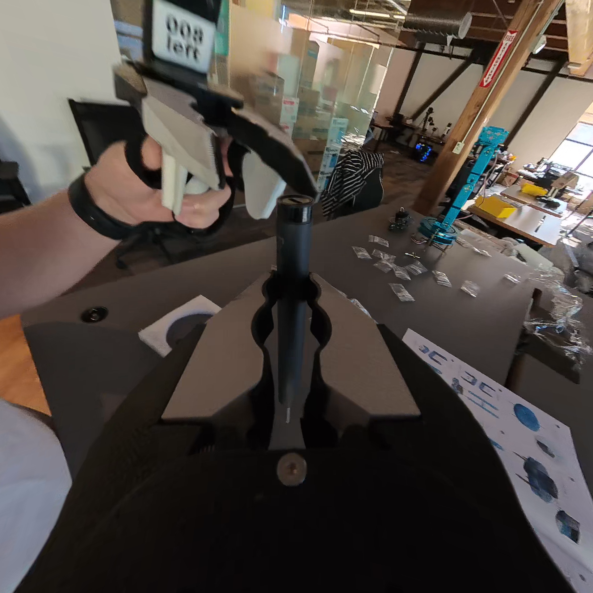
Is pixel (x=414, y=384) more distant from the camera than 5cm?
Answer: yes
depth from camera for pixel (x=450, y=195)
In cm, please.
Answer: about 381cm
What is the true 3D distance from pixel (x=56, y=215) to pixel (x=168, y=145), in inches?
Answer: about 7in
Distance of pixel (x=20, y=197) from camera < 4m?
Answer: yes
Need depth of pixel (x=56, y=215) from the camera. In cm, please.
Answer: about 22cm
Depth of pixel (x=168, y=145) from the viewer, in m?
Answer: about 0.11m
